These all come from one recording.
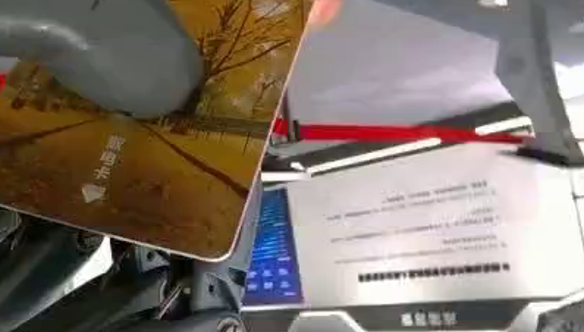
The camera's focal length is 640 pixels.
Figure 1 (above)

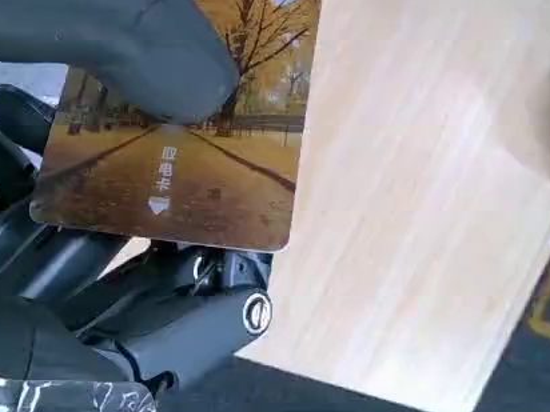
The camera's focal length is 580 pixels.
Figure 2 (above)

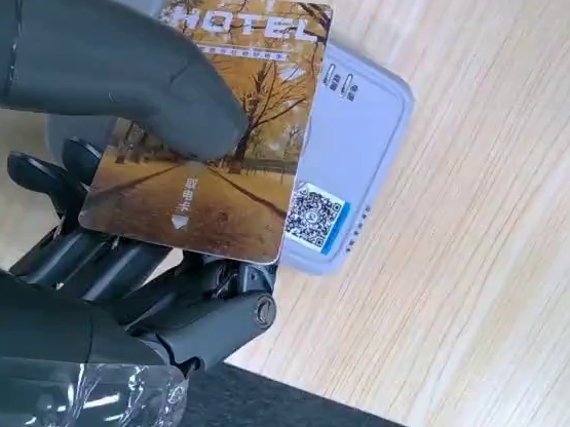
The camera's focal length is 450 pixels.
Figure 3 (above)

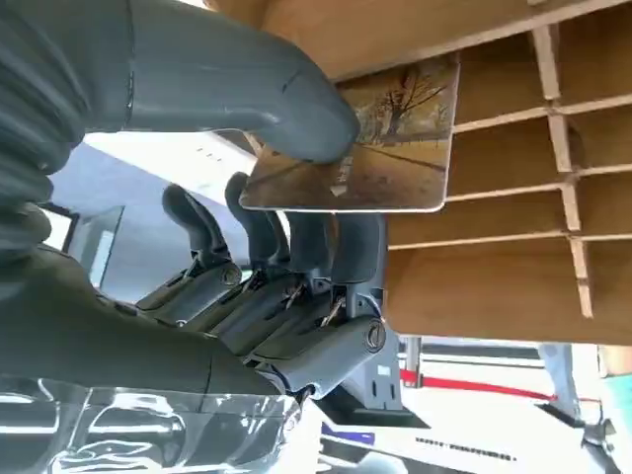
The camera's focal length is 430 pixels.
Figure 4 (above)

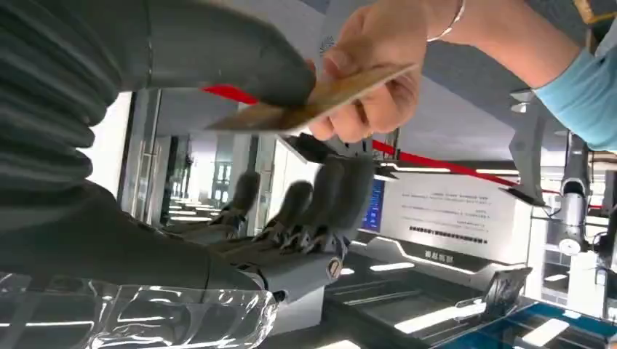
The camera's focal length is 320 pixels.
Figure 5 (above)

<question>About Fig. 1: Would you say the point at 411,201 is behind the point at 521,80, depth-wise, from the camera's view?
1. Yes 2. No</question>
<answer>1.</answer>
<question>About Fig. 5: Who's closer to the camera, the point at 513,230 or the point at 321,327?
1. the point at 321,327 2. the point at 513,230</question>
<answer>1.</answer>
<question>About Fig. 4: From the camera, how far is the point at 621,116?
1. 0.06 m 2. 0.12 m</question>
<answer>2.</answer>
